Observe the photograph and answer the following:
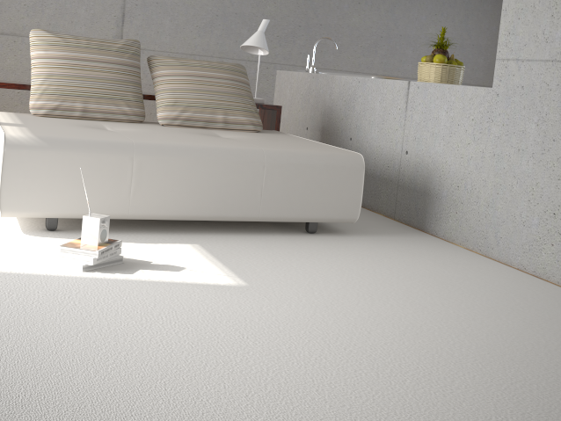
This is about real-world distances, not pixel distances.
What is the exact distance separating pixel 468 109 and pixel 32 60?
2.99m

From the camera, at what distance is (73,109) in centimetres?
529

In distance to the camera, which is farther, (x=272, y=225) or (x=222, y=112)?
(x=222, y=112)

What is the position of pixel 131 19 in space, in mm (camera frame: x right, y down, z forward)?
(-1554, -1987, 7986)

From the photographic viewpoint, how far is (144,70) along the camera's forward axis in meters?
8.15

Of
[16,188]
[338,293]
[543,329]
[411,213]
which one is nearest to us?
[543,329]

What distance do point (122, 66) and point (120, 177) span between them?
156 centimetres

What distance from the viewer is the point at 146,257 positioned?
3.89 metres

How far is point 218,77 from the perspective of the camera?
5775 mm

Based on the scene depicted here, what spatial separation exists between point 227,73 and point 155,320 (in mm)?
3236

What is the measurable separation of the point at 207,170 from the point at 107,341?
186cm

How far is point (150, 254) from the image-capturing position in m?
3.95

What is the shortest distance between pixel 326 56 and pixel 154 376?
6.93 m

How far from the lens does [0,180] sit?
4.01 m

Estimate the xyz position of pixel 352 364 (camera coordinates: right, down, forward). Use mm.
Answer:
(246, 523, 2712)

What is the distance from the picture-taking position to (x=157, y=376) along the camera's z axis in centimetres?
245

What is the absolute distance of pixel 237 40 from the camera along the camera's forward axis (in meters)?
8.47

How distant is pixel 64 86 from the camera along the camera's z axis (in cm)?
529

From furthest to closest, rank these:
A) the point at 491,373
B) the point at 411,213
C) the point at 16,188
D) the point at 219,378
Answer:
the point at 411,213, the point at 16,188, the point at 491,373, the point at 219,378

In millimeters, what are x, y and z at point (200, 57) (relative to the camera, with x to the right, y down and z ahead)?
(-874, -1661, 8347)

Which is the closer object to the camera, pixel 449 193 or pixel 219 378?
pixel 219 378

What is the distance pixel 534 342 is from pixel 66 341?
70.7 inches

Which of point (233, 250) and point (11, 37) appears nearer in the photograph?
point (233, 250)
